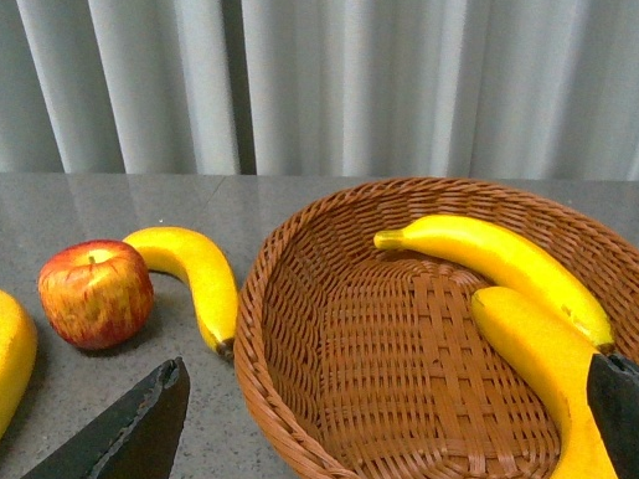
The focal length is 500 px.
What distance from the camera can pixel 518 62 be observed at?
1.966 feet

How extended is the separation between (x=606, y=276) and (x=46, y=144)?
689 millimetres

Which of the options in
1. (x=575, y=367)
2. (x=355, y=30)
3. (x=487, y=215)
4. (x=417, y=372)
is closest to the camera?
(x=575, y=367)

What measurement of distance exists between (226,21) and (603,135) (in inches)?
19.18

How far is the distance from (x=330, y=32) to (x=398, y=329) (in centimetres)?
40.6

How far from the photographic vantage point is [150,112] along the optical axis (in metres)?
0.653

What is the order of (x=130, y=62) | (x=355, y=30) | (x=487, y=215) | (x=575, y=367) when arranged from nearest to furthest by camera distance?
(x=575, y=367) → (x=487, y=215) → (x=355, y=30) → (x=130, y=62)

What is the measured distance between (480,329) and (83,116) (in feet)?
1.881

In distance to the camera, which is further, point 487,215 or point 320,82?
point 320,82

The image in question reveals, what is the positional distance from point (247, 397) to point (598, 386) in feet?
0.513

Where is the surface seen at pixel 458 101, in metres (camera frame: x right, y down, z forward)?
(0.172, -0.171, 0.610)

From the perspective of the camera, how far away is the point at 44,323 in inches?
14.83

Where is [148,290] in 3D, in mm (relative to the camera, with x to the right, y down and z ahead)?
(-122, 37, 354)

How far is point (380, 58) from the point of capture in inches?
23.52

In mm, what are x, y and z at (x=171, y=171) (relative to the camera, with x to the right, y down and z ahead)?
(-205, -94, 695)

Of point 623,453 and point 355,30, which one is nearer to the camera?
point 623,453

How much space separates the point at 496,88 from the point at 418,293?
1.196 ft

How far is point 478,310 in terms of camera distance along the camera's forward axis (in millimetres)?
329

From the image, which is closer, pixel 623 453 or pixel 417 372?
pixel 623 453

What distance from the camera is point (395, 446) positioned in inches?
10.14

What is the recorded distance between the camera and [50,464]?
2.72 inches

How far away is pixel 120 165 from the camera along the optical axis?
0.702 m

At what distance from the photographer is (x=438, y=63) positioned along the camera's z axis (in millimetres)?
600
